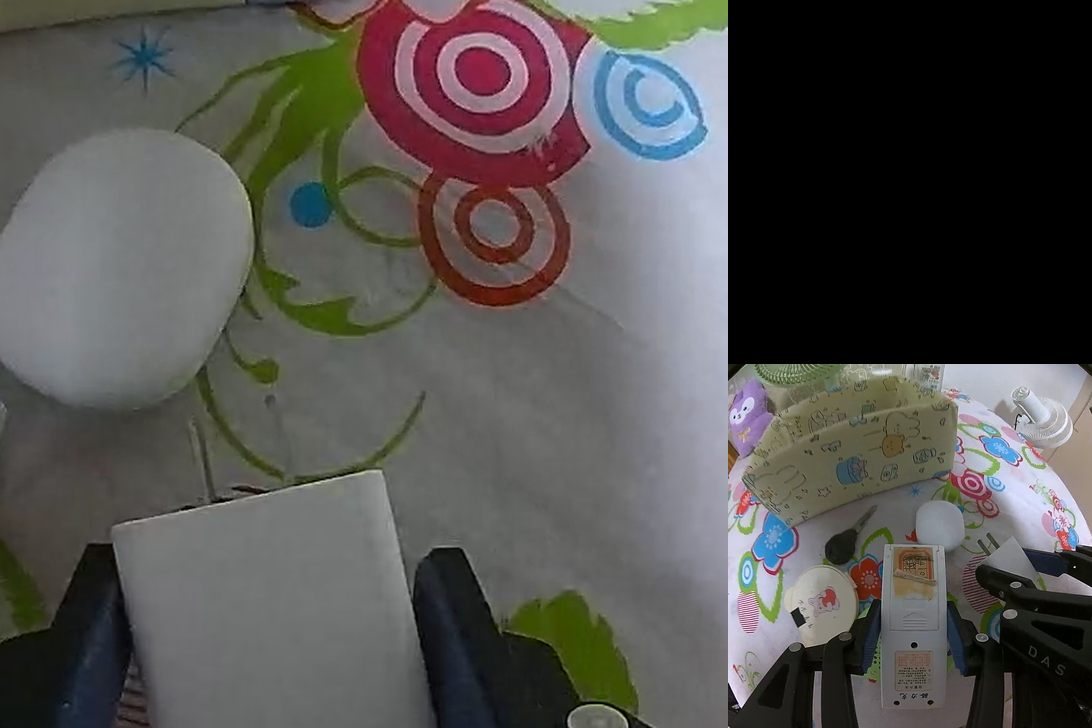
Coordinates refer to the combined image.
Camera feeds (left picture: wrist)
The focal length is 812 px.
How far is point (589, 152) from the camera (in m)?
0.152
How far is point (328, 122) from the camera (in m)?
0.161
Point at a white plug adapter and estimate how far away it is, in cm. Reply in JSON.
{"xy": [280, 633], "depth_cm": 10.2}
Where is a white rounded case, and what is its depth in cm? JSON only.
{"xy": [119, 265], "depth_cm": 14.3}
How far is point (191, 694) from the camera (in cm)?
10.1
